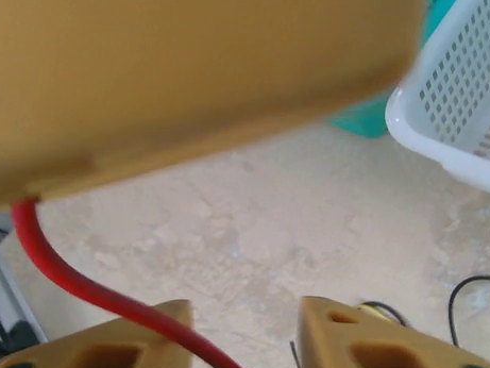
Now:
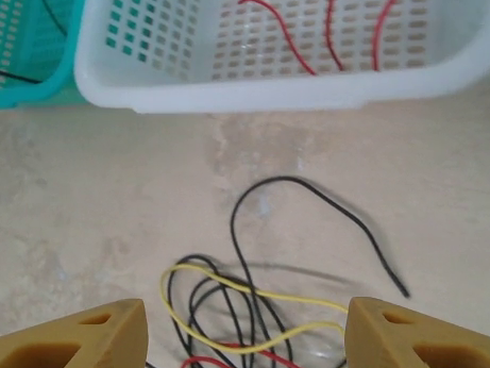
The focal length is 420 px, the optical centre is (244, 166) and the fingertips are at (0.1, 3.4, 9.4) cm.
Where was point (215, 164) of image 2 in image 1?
[439, 236]
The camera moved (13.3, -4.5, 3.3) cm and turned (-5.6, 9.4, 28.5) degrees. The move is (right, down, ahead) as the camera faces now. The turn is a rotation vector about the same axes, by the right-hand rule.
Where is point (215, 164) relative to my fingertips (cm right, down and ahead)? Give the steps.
Match in image 1: (439, 236)
Lens distortion: small
With the camera's turn undone = (439, 236) rotated by (5.6, -9.4, -28.5) degrees = (362, 114)
Shift in x = 362 - 215 = 147 px
Pixels from centre = 362 - 244 = 118 px
Depth = (focal length * move right - pixels from centre * move ahead) / shift = (420 * 13.3 - 118 * 3.3) / 147 = (5586 - 389.4) / 147 = 5196.6 / 147 = 35.4 cm
Right of the camera = (x - centre x) * depth / focal length = (215 - 244) * 35.4 / 420 = -2.4 cm
Down from the camera = (y - centre y) * depth / focal length = (164 - 166) * 35.4 / 420 = -0.2 cm
From the fingertips = (right, down, depth) - fingertips = (-2.4, -0.2, 35.4) - (0.1, 3.4, 9.4) = (-2.5, -3.6, 26.0) cm
Between the fingers? no
